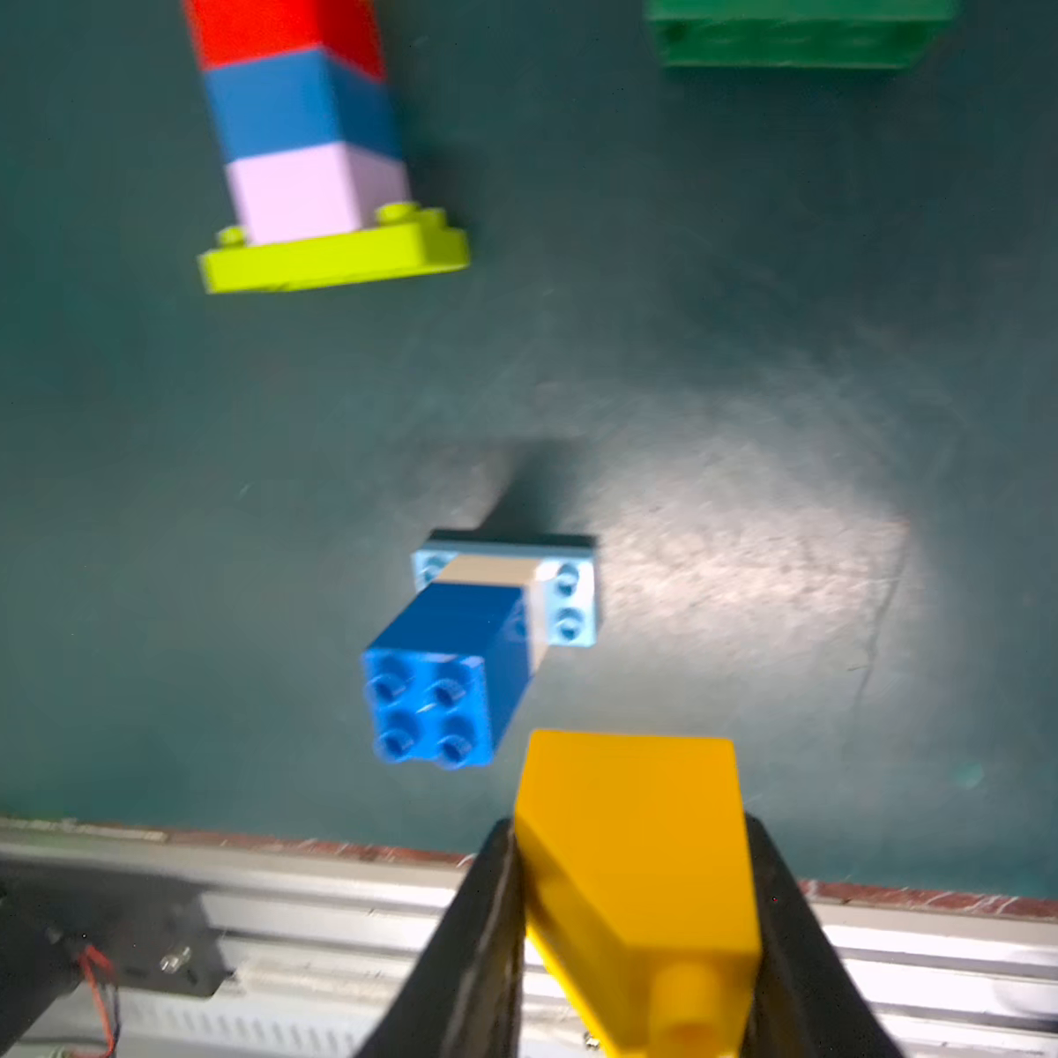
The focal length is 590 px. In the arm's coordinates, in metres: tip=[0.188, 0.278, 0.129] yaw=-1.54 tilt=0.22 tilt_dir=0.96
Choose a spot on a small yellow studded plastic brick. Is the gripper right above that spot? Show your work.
Small yellow studded plastic brick: at (636, 871)
Spot straight below the gripper: (616, 858)
Error right in the picture ~ 0.004 m
Error up in the picture ~ 0.011 m, after correcting for the viewing angle (in raw pixels, the point is below the landing spot)
Picture right, in the arm's axes = (cos(yaw), sin(yaw)) = (cos(-1.54), sin(-1.54)) = (0.031, -1.000)
Picture up, in the arm's axes = (-sin(yaw), cos(yaw)) = (1.000, 0.031)
Move = error right * picture right + error up * picture up = 0.004 * (0.031, -1.000) + 0.011 * (1.000, 0.031) = (0.011, -0.004) m
Target = tip + move = (0.188, 0.278) + (0.011, -0.004) = (0.199, 0.274) m
Distance to move = sqrt(0.011**2 + (-0.004)**2) = 0.012 m
Lined up (within 0.02 m)? 0.012 < 0.02, so yes
